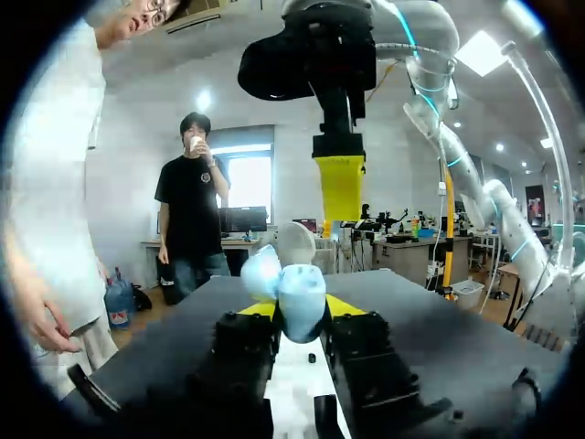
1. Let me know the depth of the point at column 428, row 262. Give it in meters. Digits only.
1.436
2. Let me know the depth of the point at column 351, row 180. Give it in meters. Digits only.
0.096
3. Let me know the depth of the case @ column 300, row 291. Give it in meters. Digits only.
0.097
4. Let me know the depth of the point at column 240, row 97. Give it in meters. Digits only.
2.006
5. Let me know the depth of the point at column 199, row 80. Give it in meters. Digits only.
1.547
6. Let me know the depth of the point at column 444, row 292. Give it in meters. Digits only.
0.777
